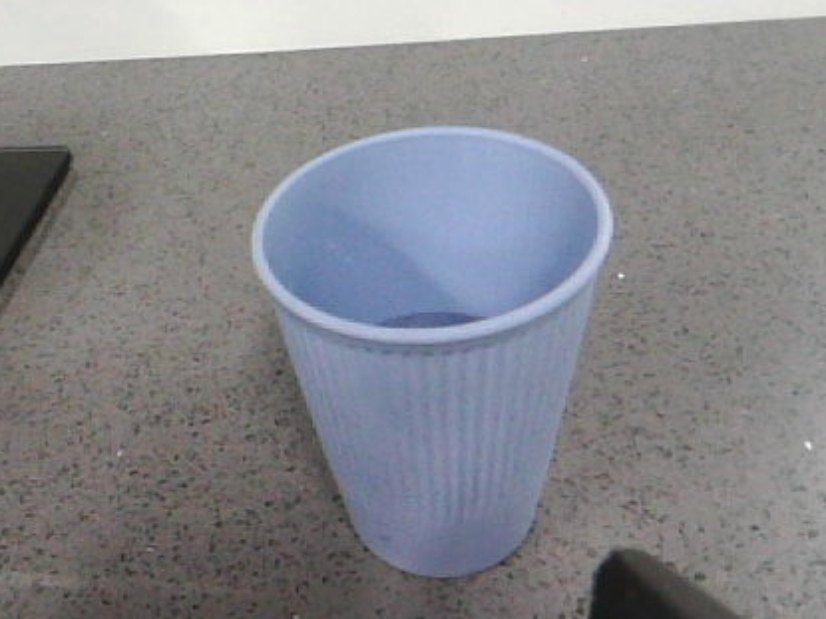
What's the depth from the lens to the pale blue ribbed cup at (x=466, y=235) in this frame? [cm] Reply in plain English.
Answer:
Looking through the camera, the pale blue ribbed cup at (x=466, y=235) is about 26.6 centimeters away.
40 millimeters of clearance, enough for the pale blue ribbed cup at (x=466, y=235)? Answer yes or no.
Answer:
No
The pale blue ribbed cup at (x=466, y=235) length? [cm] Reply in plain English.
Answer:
In the real world, the longest dimension of the pale blue ribbed cup at (x=466, y=235) is about 11.3 centimeters.
